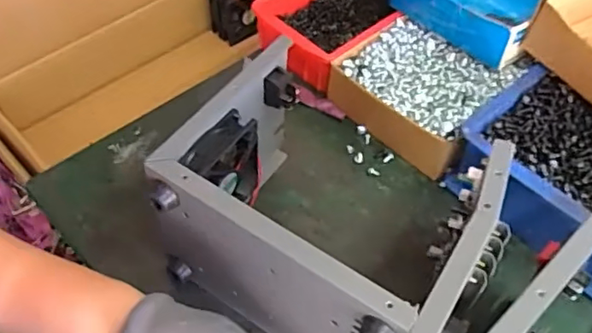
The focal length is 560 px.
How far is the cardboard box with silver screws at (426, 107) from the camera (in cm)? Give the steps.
Edges: (522, 63), (429, 177)
Actual span ≈ 16.1 cm
Span in pixels = √((522 − 429)² + (177 − 63)²) = 147 px
Depth = focal length × actual span / span in pixels = 560 × 16.1 / 147 = 61.3 cm
